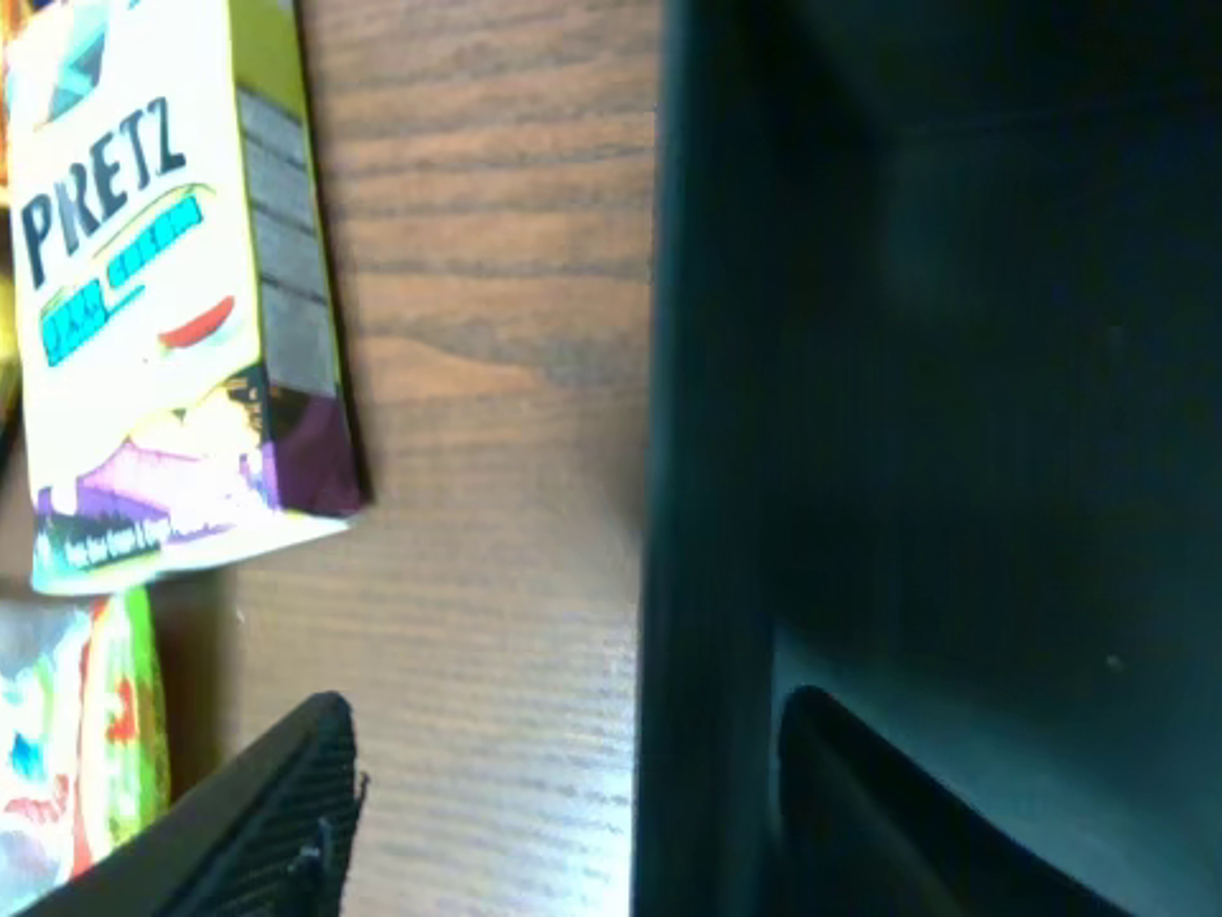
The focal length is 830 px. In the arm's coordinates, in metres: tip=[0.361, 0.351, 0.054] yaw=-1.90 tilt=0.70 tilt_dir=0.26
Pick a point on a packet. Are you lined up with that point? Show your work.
Packet: at (187, 416)
Going straight down, the gripper lands at: (699, 689)
Gap right in the picture: about -0.096 m
Gap up in the picture: about 0.052 m
Picture right, in the arm's axes = (cos(yaw), sin(yaw)) = (cos(-1.90), sin(-1.90)) = (-0.323, -0.946)
Picture up, in the arm's axes = (-sin(yaw), cos(yaw)) = (0.946, -0.323)
Move = gap right * picture right + gap up * picture up = -0.096 * (-0.323, -0.946) + 0.052 * (0.946, -0.323) = (0.080, 0.074) m
New position = tip + move = (0.361, 0.351) + (0.080, 0.074) = (0.441, 0.425) m
Length of the move = sqrt(0.080^2 + 0.074^2) = 0.109 m
Lined up (within 0.02 m)? 0.109 >= 0.02, so no
